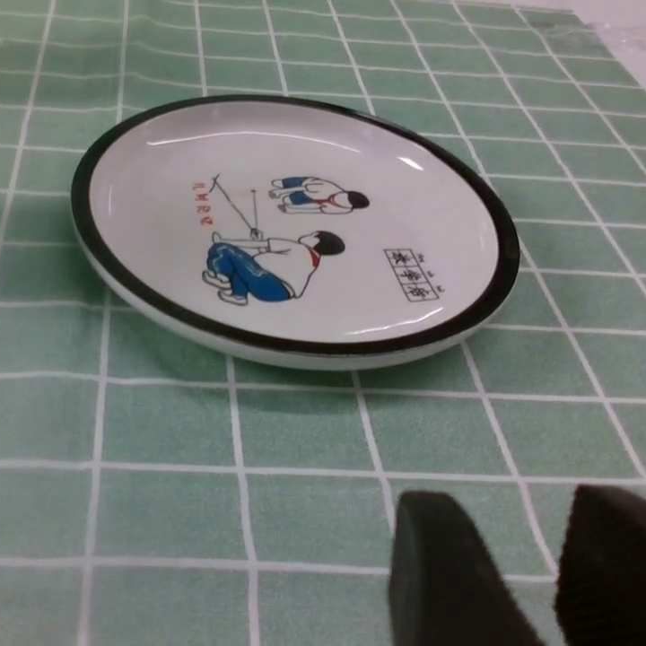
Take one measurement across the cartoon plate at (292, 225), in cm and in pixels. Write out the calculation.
Physical size: about 18.8 cm
Edges: (71, 201), (518, 265)
Size in pixels = sqrt((518 - 71)^2 + (265 - 201)^2) = 452 px
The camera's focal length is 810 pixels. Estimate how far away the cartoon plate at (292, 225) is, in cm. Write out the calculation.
Distance = focal length * physical size / size in pixels = 810 * 18.8 / 452 = 33.7 cm
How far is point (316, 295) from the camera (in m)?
0.339
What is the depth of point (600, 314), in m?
0.360
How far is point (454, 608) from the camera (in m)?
0.081
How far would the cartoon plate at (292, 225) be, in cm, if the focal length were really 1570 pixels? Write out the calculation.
Distance = focal length * physical size / size in pixels = 1570 * 18.8 / 452 = 65.3 cm
